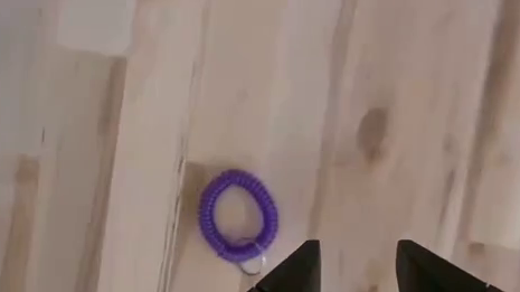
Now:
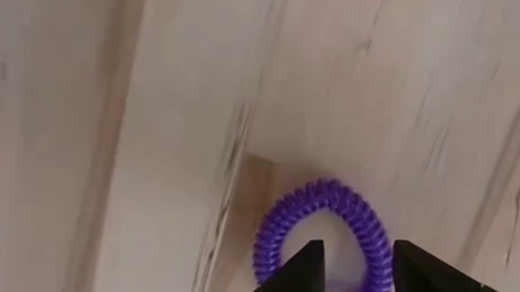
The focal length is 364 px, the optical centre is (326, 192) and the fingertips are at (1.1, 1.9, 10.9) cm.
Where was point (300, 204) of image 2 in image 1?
[219, 184]
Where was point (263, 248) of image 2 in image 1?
[204, 218]
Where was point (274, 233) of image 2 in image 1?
[207, 205]
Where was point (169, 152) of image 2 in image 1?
[143, 170]
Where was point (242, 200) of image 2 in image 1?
[187, 190]
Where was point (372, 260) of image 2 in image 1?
[266, 211]
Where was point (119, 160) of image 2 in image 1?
[113, 181]
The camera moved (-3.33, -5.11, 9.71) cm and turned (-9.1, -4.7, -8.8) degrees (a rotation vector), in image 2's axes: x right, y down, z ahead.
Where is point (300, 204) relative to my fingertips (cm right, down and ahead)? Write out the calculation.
In image 1: (219, 184)
Lens distortion: small
With the camera's turn undone = (219, 184) rotated by (9.1, 4.7, 8.8) degrees = (256, 112)
Disparity in y = 112 − 204 = -92 px
Pixels from centre = 112 − 192 = -80 px
Depth = (focal length × move down − pixels from centre × move ahead) ÷ disparity = (364 × (-5.11) − (-80) × 9.71) ÷ (-92) = (-1860.04 − (-776.8)) ÷ (-92) = -1083.24 ÷ (-92) = 11.8 cm
Right of the camera = (x − centre x) × depth ÷ focal length = (300 − 326) × 11.8 ÷ 364 = -0.8 cm
Down from the camera = (y − centre y) × depth ÷ focal length = (204 − 192) × 11.8 ÷ 364 = 0.4 cm
Offset = (right, down, depth) − fingertips = (-0.8, 0.4, 11.8) − (1.1, 1.9, 10.9) = (-1.9, -1.5, 0.9) cm
Is that point where the fingertips would close? maybe
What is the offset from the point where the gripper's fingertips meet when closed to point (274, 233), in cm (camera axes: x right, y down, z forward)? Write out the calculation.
In image 1: (207, 205)
Lens distortion: small
With the camera's turn undone = (207, 205) rotated by (9.1, 4.7, 8.8) degrees = (242, 132)
Disparity in y = 132 − 233 = -101 px
Pixels from centre = 132 − 192 = -60 px
Depth = (focal length × move down − pixels from centre × move ahead) ÷ disparity = (364 × (-5.11) − (-60) × 9.71) ÷ (-101) = (-1860.04 − (-582.6)) ÷ (-101) = -1277.44 ÷ (-101) = 12.6 cm
Right of the camera = (x − centre x) × depth ÷ focal length = (274 − 326) × 12.6 ÷ 364 = -1.8 cm
Down from the camera = (y − centre y) × depth ÷ focal length = (233 − 192) × 12.6 ÷ 364 = 1.4 cm
Offset = (right, down, depth) − fingertips = (-1.8, 1.4, 12.6) − (1.1, 1.9, 10.9) = (-2.9, -0.5, 1.7) cm
Is that point where the fingertips would close? no
